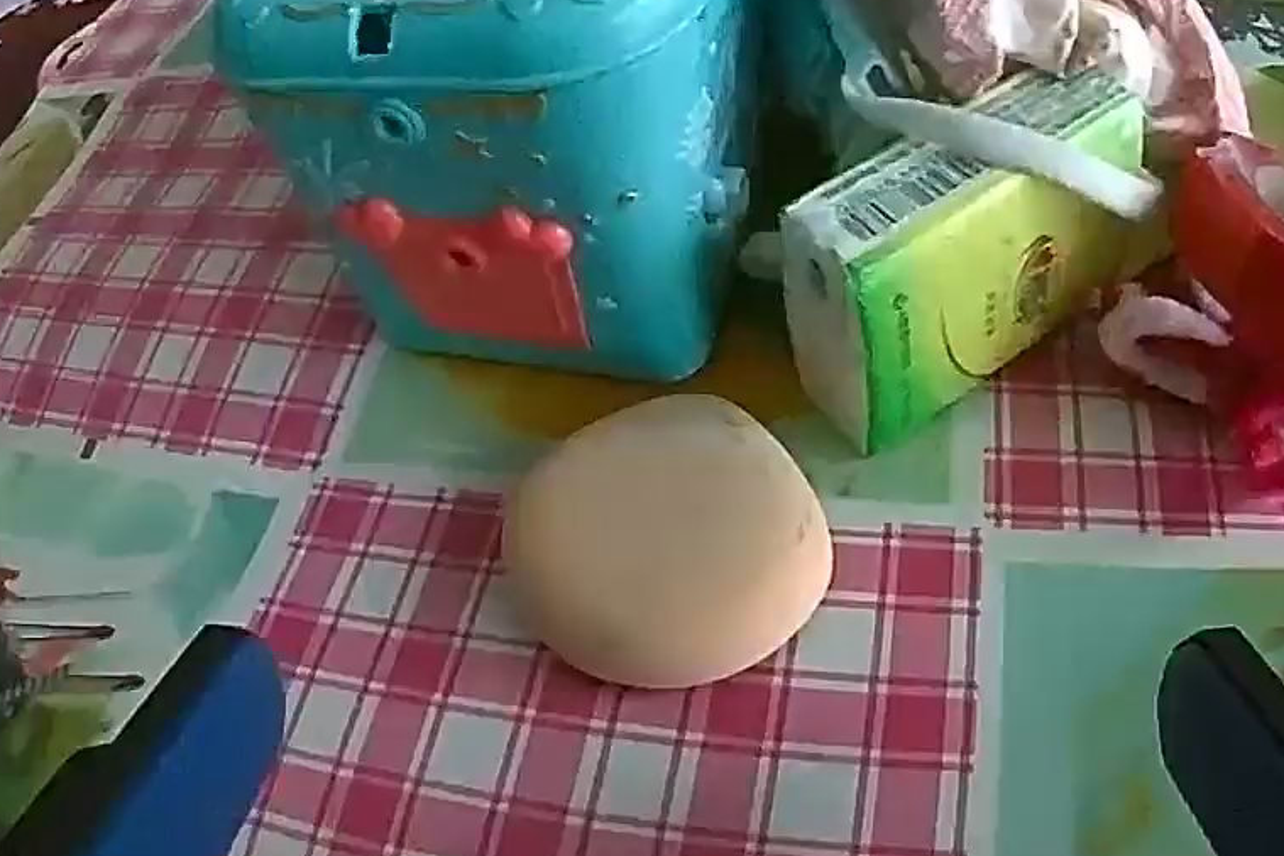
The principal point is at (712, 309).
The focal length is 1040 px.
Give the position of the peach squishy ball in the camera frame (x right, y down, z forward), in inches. (-0.3, 1.2, 6.0)
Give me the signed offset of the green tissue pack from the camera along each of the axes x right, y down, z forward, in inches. (1.4, -0.5, 5.9)
